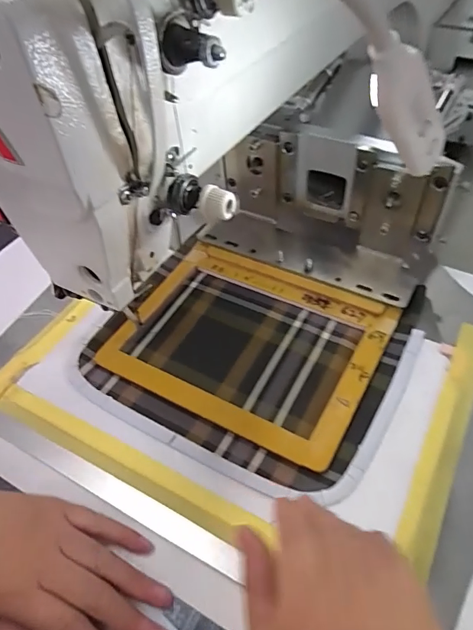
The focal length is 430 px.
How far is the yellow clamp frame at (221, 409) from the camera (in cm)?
37.8
